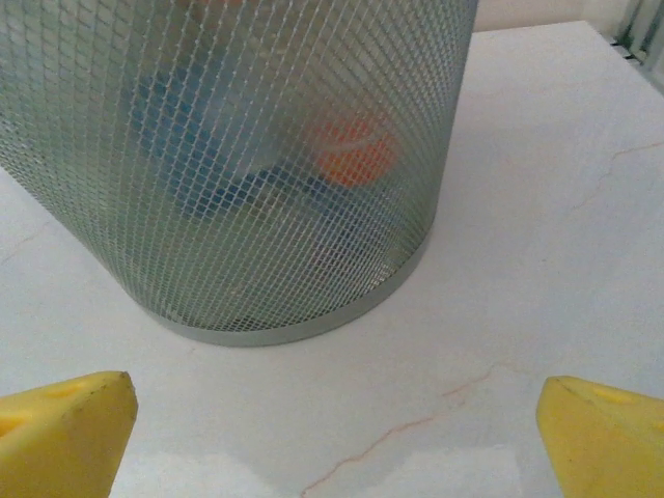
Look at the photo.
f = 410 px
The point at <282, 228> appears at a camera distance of 15.7 cm.
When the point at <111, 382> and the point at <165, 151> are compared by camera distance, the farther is the point at <165, 151>.
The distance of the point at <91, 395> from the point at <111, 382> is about 0.7 cm.
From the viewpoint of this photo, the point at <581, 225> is 24.0 cm away.
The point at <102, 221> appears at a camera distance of 15.5 cm.
